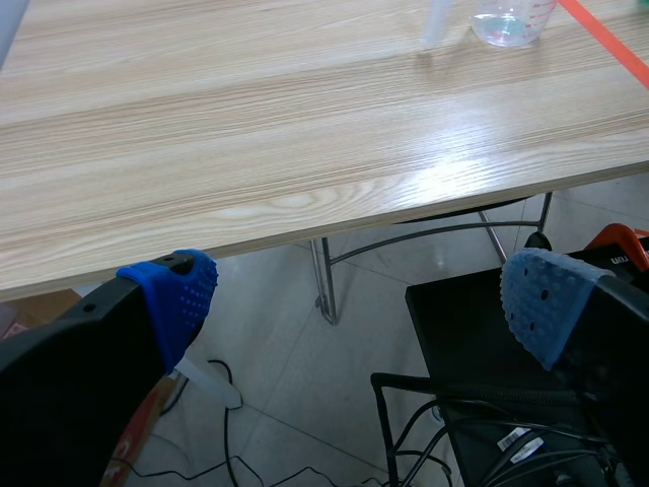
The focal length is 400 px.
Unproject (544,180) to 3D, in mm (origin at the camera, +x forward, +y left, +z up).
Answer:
(323, -176, 58)

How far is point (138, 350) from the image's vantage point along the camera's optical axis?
0.088 meters

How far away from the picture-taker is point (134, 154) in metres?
0.369

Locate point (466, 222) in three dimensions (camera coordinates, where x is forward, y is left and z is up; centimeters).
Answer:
(117.4, -41.1, 8.5)

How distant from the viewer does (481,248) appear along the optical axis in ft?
3.723

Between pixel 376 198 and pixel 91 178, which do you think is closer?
pixel 376 198

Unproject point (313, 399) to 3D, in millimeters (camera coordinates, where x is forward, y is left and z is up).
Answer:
(955, 33, -354)

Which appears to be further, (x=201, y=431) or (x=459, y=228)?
(x=459, y=228)

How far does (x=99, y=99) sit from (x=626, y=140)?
0.507 metres

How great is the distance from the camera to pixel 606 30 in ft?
1.379

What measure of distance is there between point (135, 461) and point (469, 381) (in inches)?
32.99

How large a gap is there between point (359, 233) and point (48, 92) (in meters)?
0.862

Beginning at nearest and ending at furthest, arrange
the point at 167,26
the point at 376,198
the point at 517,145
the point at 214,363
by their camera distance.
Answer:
the point at 376,198
the point at 517,145
the point at 167,26
the point at 214,363

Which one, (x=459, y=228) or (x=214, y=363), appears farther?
(x=459, y=228)

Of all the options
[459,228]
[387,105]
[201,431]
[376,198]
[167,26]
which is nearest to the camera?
[376,198]

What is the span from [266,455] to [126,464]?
0.324 meters

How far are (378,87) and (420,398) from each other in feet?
2.497

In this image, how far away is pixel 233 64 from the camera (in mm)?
434

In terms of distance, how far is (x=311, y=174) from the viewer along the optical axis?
13.45 inches

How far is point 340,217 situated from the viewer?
12.43 inches

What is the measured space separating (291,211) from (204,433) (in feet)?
2.671

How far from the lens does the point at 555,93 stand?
1.229ft

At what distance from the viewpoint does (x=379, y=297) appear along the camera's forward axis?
107.8cm
